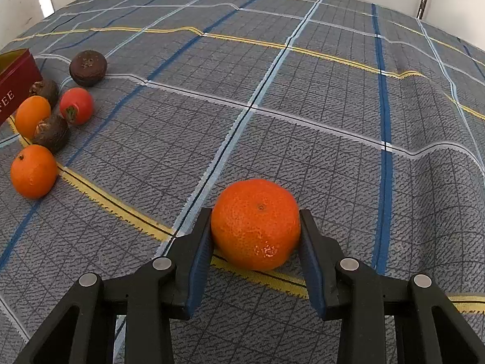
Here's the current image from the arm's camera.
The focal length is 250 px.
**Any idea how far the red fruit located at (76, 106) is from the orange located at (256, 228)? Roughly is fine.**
0.17 meters

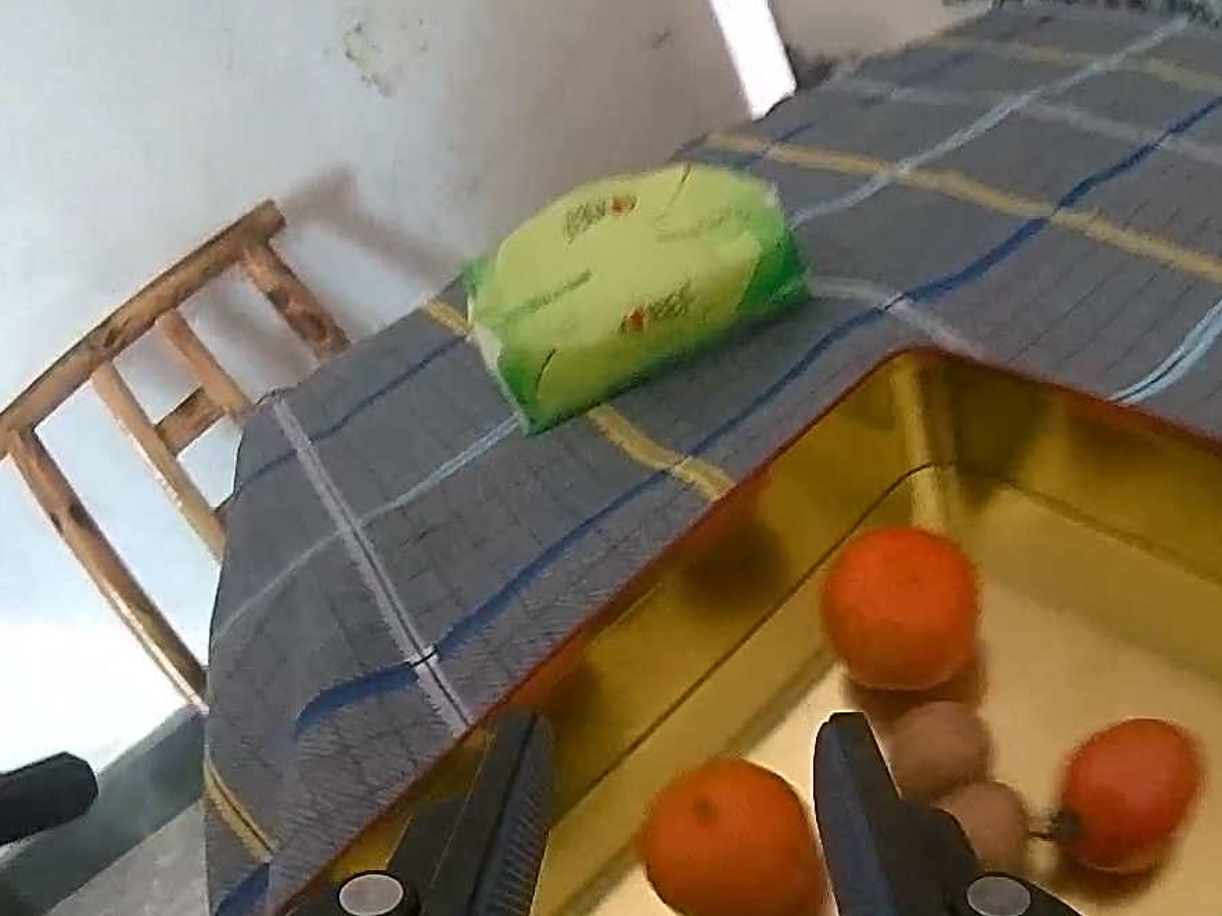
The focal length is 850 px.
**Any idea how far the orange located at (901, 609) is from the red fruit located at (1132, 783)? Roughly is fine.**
0.07 meters

